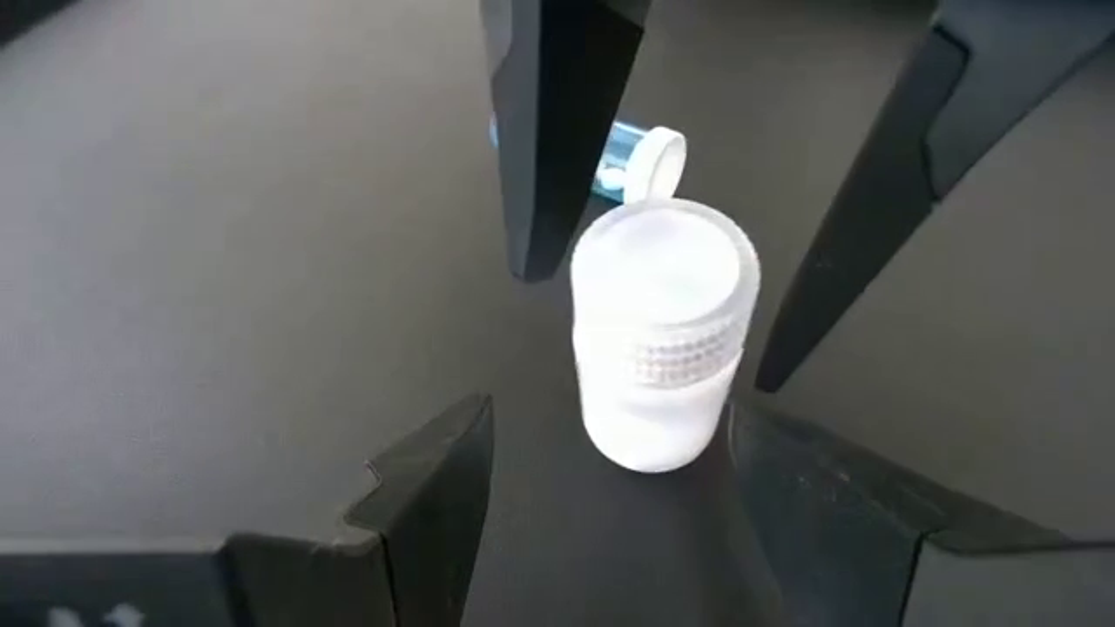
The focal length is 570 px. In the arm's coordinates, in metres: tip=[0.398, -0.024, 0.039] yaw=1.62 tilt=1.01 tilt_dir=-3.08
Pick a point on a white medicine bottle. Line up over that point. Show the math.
White medicine bottle: pixel (662, 331)
Spot straight below the gripper: (614, 417)
Offset right in the picture ≈ 0.006 m
Offset up in the picture ≈ 0.000 m
Picture right, in the arm's axes = (cos(yaw), sin(yaw)) = (cos(1.62), sin(1.62)) = (-0.049, 0.999)
Picture up, in the arm's axes = (-sin(yaw), cos(yaw)) = (-0.999, -0.049)
Move = offset right · picture right + offset up · picture up = 0.006 · (-0.049, 0.999) + 0.000 · (-0.999, -0.049) = (0.000, 0.006) m
Target = tip + move = (0.398, -0.024) + (0.000, 0.006) = (0.398, -0.018) m
Length of the move = √(0.000² + 0.006²) = 0.006 m
Already lined up (within 0.02 m)? 0.006 < 0.02, so yes
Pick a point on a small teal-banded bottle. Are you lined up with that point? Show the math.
Small teal-banded bottle: pixel (636, 161)
Spot straight below the gripper: (614, 417)
Offset right in the picture ≈ 0.012 m
Offset up in the picture ≈ 0.087 m
Picture right, in the arm's axes = (cos(yaw), sin(yaw)) = (cos(1.62), sin(1.62)) = (-0.049, 0.999)
Picture up, in the arm's axes = (-sin(yaw), cos(yaw)) = (-0.999, -0.049)
Move = offset right · picture right + offset up · picture up = 0.012 · (-0.049, 0.999) + 0.087 · (-0.999, -0.049) = (-0.088, 0.008) m
Target = tip + move = (0.398, -0.024) + (-0.088, 0.008) = (0.310, -0.016) m
Length of the move = √((-0.088)² + 0.008²) = 0.088 m
Lined up (within 0.02 m)? 0.088 ≥ 0.02, so no
